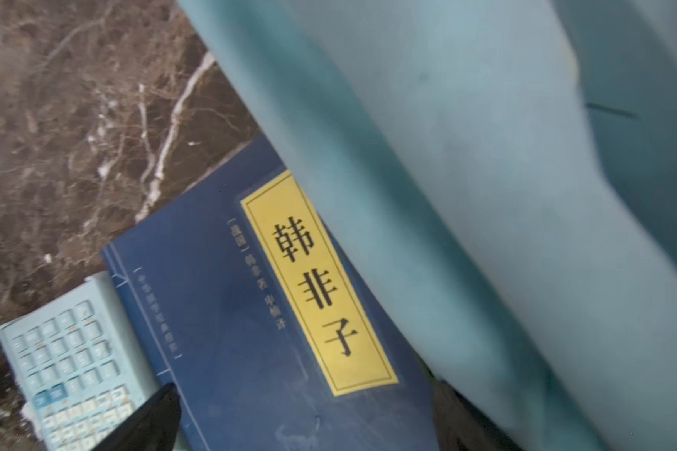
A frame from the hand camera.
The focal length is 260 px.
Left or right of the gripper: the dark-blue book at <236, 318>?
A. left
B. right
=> A.
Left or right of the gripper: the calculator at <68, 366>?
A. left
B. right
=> A.
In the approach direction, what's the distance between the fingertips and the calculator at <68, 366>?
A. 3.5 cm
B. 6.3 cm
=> A.
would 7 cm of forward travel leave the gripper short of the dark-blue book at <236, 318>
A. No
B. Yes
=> A.
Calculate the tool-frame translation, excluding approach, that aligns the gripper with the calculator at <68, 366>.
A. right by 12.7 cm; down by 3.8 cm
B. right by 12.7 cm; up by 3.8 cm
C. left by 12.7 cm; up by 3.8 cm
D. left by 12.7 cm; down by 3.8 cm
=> D.
